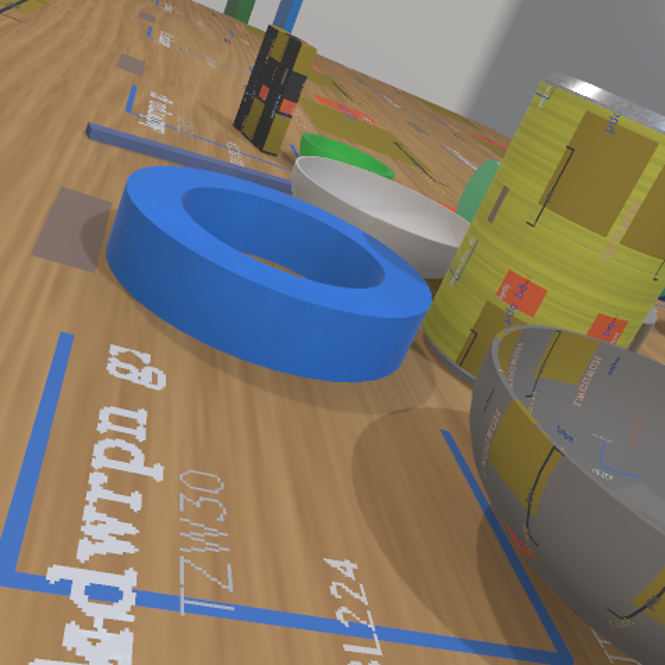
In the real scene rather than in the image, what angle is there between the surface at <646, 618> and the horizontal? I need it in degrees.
70°
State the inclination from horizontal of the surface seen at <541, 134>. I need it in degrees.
90°
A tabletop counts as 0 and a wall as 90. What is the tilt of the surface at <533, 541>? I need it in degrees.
57°
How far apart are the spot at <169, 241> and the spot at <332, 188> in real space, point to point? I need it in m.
0.19 m
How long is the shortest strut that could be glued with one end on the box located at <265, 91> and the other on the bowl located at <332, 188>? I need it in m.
0.10 m
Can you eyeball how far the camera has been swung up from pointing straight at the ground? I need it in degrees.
68°
